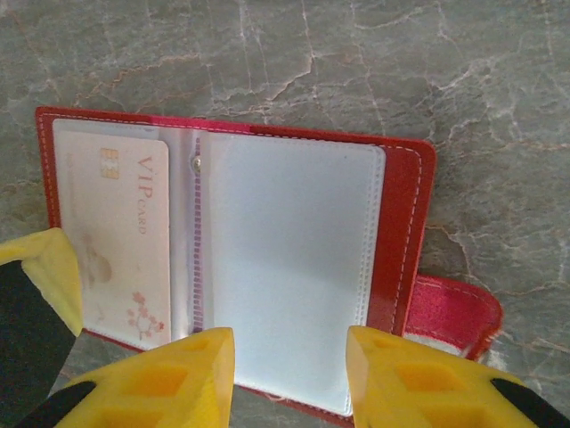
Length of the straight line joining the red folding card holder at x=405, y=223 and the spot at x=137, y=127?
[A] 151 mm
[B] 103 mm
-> [B] 103 mm
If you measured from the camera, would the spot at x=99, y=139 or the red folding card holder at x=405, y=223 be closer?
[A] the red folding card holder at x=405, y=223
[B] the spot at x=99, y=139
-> [A] the red folding card holder at x=405, y=223
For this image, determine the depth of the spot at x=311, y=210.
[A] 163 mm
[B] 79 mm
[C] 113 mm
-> [C] 113 mm
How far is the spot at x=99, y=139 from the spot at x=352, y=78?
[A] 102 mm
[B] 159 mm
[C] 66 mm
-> [A] 102 mm
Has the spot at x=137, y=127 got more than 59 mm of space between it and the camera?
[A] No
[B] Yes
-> [B] Yes
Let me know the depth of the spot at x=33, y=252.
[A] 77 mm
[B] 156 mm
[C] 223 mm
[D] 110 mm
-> [D] 110 mm
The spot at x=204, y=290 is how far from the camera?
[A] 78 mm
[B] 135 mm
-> [B] 135 mm
